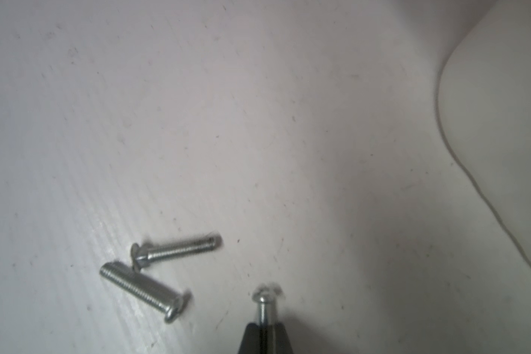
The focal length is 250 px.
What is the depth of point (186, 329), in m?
0.096
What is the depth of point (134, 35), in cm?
11.6
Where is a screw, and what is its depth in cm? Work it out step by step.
Pixel: (139, 285)
Opposite edges: (100, 272), (182, 310)
Size in the image = √((182 − 100)² + (310 − 272)²) = 90 px
Real size ≈ 3.4 cm
Distance = focal length × real size / size in the image = 250 × 3.4 / 90 = 9.4 cm
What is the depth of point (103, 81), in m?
0.112
